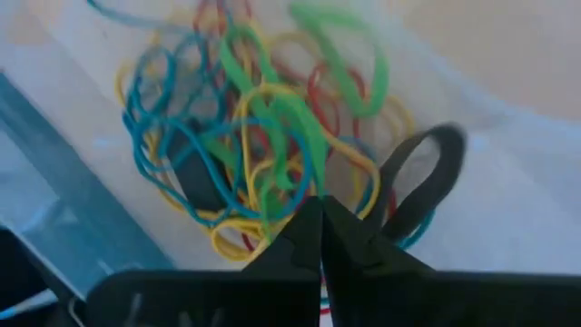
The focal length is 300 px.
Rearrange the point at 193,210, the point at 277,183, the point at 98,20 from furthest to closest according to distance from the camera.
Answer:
the point at 98,20, the point at 193,210, the point at 277,183

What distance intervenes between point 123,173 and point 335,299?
0.16 meters

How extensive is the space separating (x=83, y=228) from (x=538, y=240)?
250 millimetres

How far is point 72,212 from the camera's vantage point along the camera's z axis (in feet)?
0.60

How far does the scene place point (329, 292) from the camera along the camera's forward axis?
3.44 inches

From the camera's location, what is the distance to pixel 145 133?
0.16 meters

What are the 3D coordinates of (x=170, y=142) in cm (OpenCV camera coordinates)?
(-6.0, -1.0, 14.8)

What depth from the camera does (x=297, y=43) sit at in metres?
0.15

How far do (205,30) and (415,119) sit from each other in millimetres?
121

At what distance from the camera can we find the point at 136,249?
182 mm

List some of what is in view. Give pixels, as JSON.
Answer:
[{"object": "green band", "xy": [310, 143]}]

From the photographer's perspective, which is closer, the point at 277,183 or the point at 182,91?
the point at 277,183

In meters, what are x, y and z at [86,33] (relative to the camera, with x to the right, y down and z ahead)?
(-0.123, -0.079, 0.178)

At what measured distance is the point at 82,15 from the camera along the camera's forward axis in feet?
0.58

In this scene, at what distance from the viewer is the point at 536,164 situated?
138mm

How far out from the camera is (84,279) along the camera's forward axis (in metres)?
0.15

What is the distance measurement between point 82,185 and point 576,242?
0.28 m

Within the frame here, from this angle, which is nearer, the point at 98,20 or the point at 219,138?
the point at 219,138
